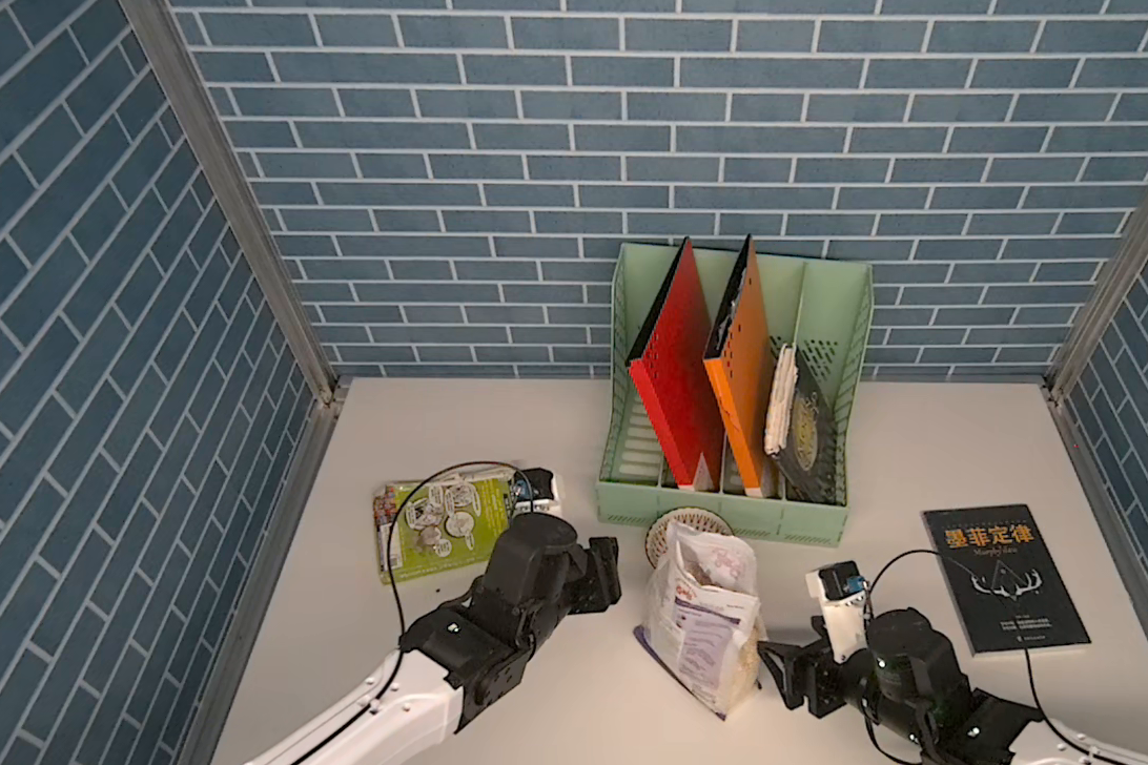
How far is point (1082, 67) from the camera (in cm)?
89.4
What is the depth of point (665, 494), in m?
1.00
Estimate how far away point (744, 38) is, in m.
0.86
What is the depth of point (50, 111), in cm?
70.9
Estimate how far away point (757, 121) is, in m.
0.94
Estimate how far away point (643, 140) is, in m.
0.95
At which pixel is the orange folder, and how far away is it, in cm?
(743, 376), 93.5 cm
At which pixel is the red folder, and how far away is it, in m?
(674, 376), 0.876 m
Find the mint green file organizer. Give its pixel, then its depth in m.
(824, 304), 1.050 m
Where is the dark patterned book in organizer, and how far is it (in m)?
(813, 460), 1.016 m
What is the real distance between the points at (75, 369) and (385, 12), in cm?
48.6
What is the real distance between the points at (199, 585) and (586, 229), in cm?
66.4
